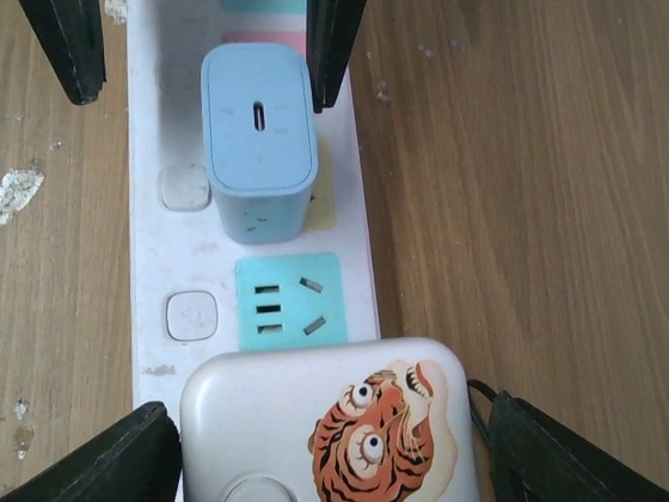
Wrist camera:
the depth at the tiger sticker seen at (331, 444), in centimetres? Answer: About 8.4 cm
From the camera, how far is the spot at pixel (137, 74), in centimetres? Answer: About 15.9 cm
how about the spot at pixel (169, 97), is it farther than 9 cm from the camera
Write 1 for yes and 0 for no. Answer: 1
Depth estimate for the spot at pixel (578, 243), please. Measure in centimetres. Answer: About 20.5 cm
how far apart the tiger sticker seen at (331, 444) and the spot at pixel (61, 56)
Measure in centimetres. Answer: About 10.4 cm
i need the depth for the spot at pixel (571, 493)
Measure in centimetres. Answer: About 6.3 cm
How far into the scene is the spot at pixel (250, 402), counting from the camera, in centimetres? Answer: About 8.4 cm
Estimate, in the real 3D scene, the distance from the spot at pixel (250, 402) to the spot at pixel (137, 74). Measure in centimetres. Answer: About 12.6 cm
